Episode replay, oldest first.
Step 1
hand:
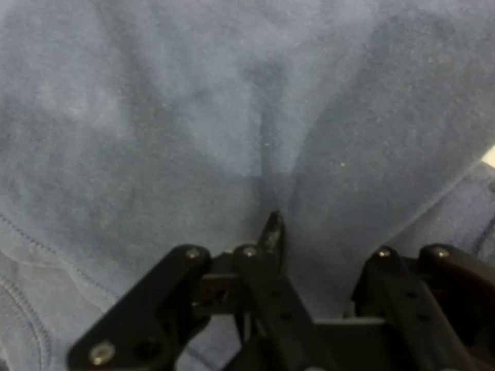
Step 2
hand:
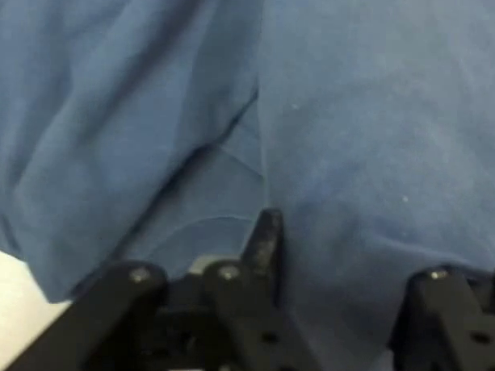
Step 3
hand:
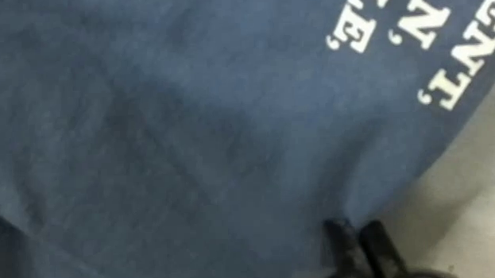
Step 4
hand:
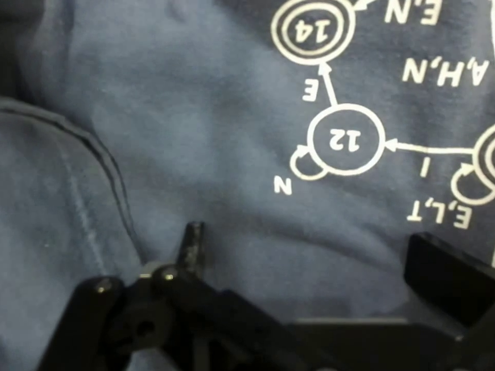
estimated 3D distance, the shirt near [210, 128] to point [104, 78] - 5.2cm.
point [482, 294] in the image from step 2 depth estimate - 12.4cm.
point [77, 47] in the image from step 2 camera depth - 30.3cm.
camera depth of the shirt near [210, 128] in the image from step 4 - 15.7cm.
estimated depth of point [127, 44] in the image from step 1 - 16.0cm.
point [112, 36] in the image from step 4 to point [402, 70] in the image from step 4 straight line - 12.0cm.
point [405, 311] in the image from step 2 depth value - 10.9cm.
